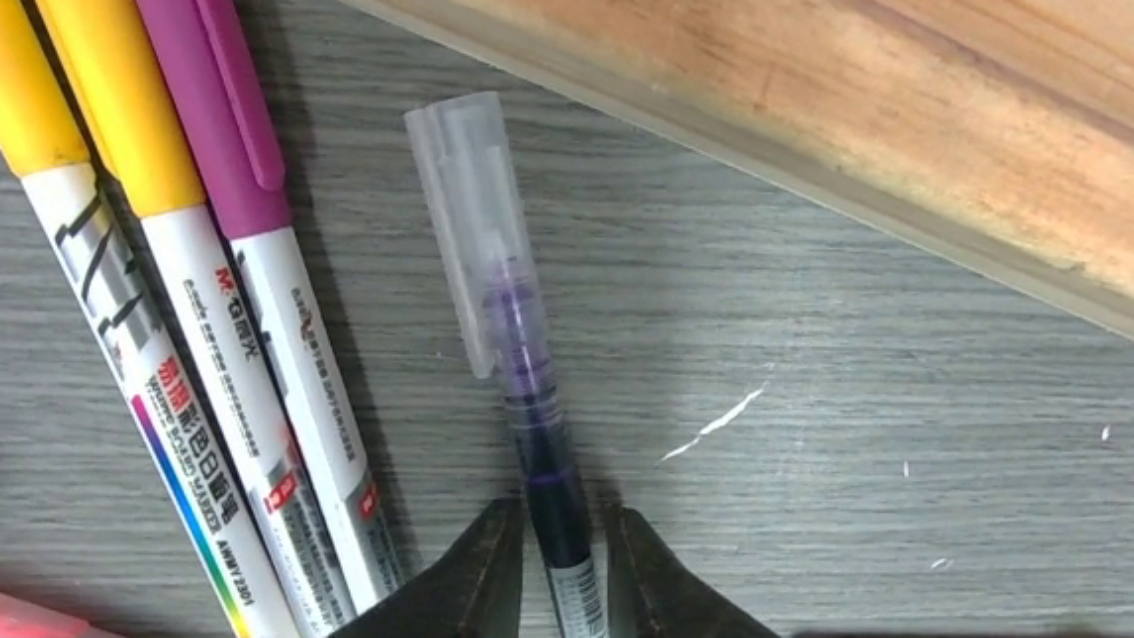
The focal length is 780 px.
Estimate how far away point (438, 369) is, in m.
0.14
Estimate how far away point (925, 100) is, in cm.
8.2
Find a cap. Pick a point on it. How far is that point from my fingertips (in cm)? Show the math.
Where the fingertips would meet: pixel (561, 517), depth ≈ 14.9 cm
Cap: pixel (460, 133), depth ≈ 11.9 cm
Forward = object depth - fingertip depth = 11.9 - 14.9 = -3.0 cm
Right of the fingertips ≈ -1.5 cm
Down from the fingertips ≈ -6.2 cm
Straight-line distance = √(forward² + right² + down²) = √((-3.0)² + (-1.5)² + (-6.2)²) = 7.0 cm
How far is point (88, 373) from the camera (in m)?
0.13
